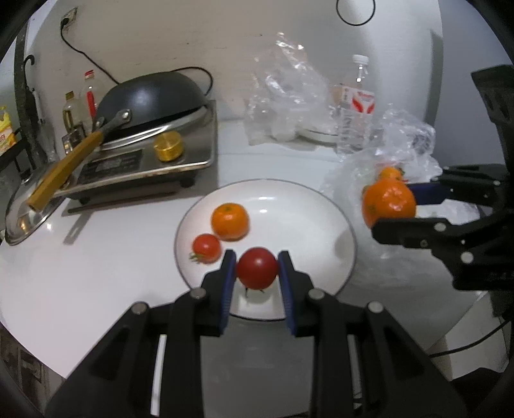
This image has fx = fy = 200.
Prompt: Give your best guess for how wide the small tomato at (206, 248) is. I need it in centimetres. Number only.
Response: 2.8

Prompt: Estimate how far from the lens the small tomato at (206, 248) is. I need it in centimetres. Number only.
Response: 17.4

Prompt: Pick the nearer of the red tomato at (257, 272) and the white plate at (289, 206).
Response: red tomato

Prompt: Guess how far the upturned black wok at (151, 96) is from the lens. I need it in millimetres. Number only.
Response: 297

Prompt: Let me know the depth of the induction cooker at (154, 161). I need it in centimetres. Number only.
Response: 23.1

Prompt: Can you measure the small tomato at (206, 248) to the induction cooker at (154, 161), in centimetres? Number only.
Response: 14.4

